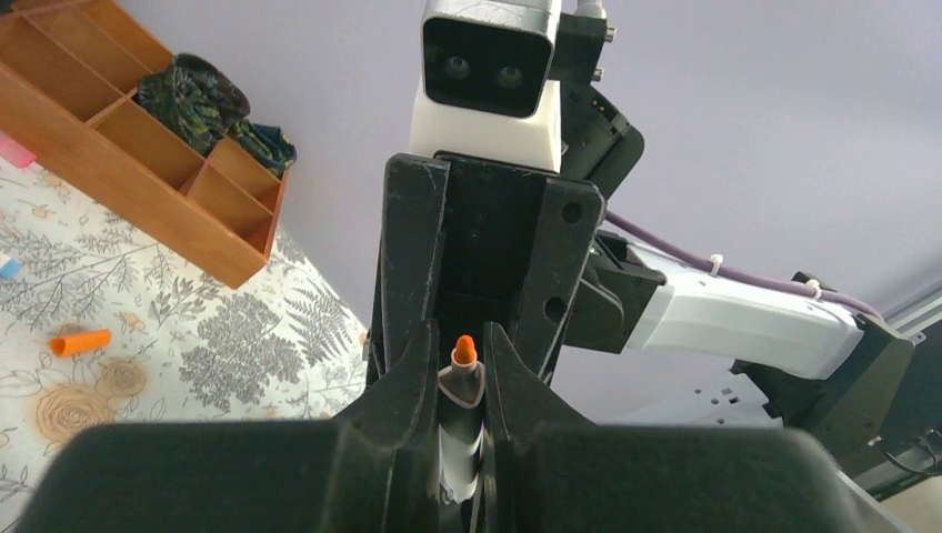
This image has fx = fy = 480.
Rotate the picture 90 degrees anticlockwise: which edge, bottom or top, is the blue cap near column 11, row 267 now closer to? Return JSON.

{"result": "bottom"}

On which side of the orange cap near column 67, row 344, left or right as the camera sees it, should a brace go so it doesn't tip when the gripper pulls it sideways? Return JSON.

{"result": "right"}

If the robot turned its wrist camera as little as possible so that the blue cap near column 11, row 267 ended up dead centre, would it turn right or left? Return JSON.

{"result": "left"}

